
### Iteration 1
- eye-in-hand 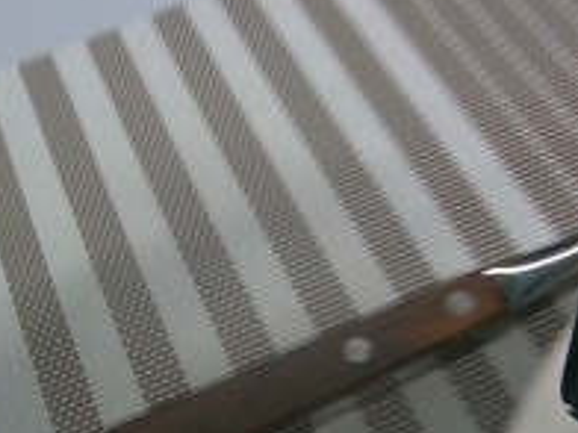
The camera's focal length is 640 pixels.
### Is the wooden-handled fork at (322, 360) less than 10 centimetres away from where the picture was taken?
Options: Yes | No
No

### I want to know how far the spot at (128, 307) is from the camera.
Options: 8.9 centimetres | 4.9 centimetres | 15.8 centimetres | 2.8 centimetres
15.8 centimetres


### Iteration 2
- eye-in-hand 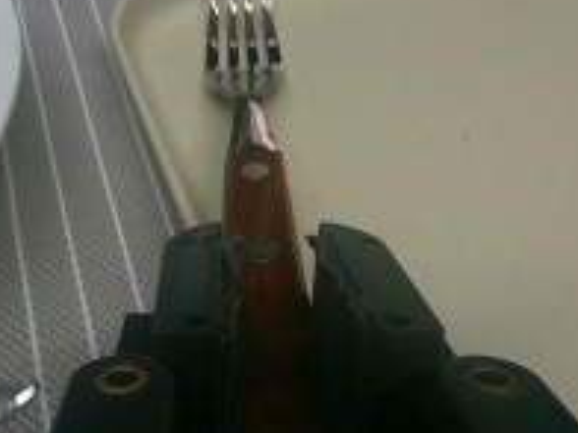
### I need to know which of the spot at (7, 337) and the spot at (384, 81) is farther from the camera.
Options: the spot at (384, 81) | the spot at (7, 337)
the spot at (384, 81)

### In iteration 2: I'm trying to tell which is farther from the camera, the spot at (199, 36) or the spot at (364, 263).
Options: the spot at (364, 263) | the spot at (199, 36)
the spot at (199, 36)

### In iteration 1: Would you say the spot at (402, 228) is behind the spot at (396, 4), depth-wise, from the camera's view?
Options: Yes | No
No

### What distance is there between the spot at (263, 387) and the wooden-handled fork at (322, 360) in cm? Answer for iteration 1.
1.5 centimetres

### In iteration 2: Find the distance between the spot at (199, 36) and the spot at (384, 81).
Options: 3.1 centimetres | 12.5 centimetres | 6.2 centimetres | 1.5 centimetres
6.2 centimetres

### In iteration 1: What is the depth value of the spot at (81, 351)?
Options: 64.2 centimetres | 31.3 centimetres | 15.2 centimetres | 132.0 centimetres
15.2 centimetres

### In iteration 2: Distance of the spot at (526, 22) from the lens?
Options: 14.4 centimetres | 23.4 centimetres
23.4 centimetres

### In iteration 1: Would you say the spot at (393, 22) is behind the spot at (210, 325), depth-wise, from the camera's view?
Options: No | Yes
Yes

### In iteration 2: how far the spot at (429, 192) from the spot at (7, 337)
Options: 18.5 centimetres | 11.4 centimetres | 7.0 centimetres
11.4 centimetres

